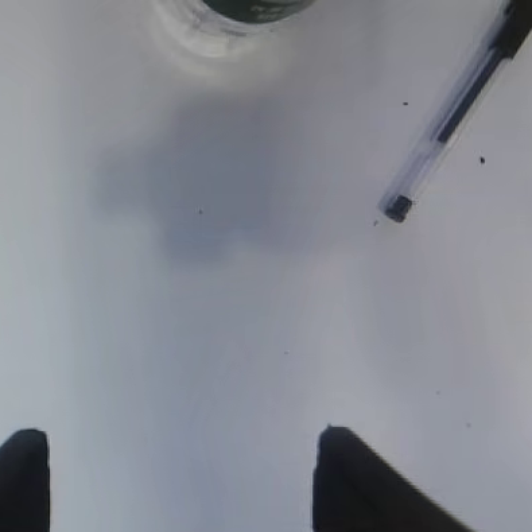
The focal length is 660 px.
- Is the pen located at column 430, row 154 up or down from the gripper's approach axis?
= Up
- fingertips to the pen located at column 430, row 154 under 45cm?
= Yes
